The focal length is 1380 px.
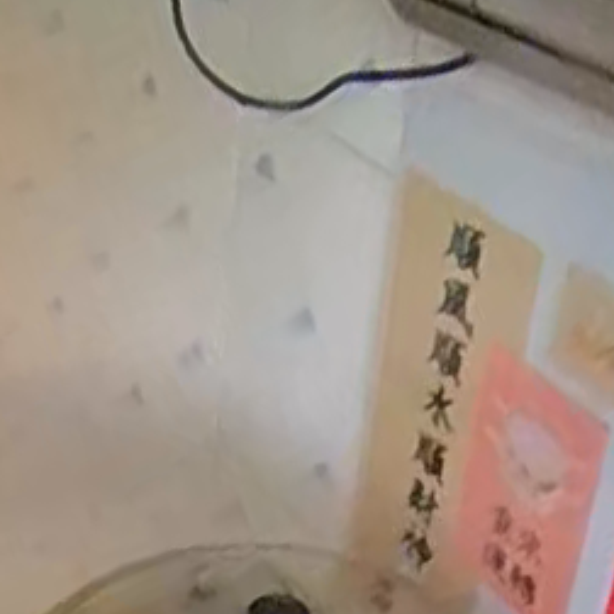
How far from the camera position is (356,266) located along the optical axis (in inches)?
45.81

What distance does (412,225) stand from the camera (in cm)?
86.7

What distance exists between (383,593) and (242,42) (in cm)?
45.7

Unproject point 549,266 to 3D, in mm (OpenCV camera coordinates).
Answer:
(130, -21, 752)

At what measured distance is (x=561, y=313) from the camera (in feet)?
2.49

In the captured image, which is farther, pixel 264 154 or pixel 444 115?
pixel 264 154

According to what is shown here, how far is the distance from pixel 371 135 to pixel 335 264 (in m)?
0.17

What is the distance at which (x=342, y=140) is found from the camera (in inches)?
40.03

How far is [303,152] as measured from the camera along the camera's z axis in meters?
1.02

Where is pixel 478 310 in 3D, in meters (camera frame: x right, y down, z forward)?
(0.099, 0.002, 0.810)

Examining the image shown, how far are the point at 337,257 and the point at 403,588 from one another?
0.43m

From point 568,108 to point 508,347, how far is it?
0.17m

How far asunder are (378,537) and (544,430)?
184 millimetres

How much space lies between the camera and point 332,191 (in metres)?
1.07

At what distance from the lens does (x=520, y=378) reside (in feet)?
2.61

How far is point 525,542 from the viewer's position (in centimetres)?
80.6

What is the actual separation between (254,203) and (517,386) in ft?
1.16

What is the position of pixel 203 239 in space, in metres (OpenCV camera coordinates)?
(-0.086, -0.055, 1.140)

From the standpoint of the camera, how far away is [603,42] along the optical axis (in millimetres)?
623
